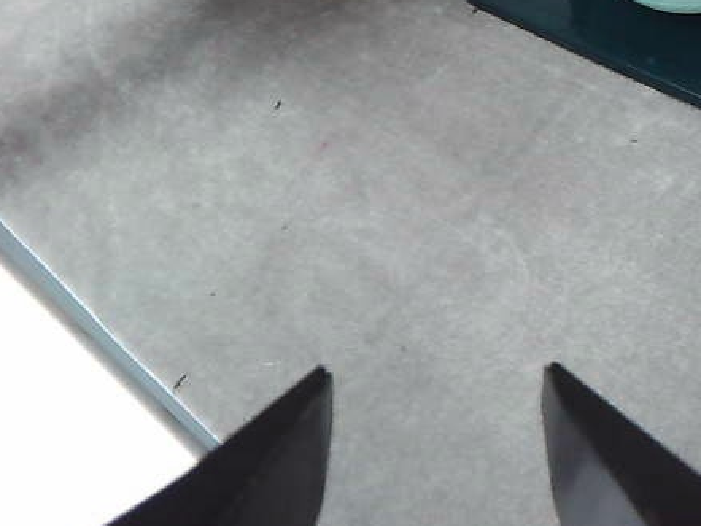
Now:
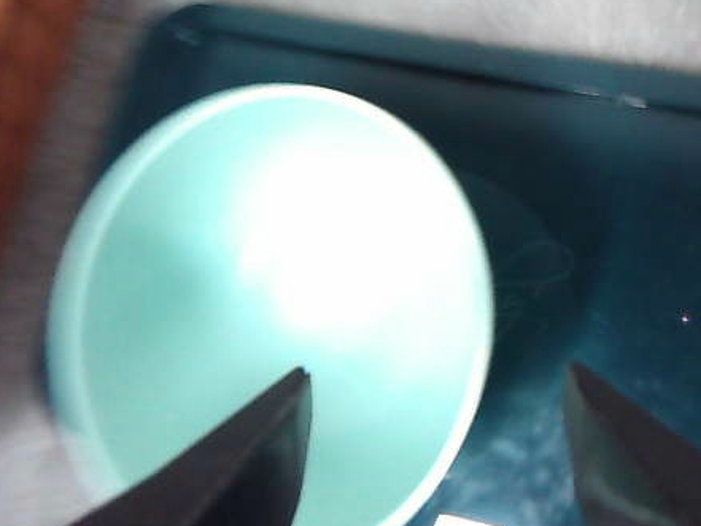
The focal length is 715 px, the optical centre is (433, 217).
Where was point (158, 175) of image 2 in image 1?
out of view
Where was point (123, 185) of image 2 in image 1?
out of view
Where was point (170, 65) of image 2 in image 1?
out of view
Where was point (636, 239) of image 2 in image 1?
out of view
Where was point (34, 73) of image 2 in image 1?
out of view
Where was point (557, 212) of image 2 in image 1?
out of view
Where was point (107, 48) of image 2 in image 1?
out of view
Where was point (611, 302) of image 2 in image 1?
out of view
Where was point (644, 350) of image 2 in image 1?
out of view
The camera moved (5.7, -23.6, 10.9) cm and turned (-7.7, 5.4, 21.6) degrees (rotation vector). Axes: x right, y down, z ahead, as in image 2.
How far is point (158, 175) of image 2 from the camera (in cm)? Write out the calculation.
Same point in image 1: out of view, so can't triangulate
Estimated depth ≈ 20.5 cm
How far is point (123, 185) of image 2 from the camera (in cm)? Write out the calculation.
Same point in image 1: out of view, so can't triangulate
Estimated depth ≈ 20.0 cm
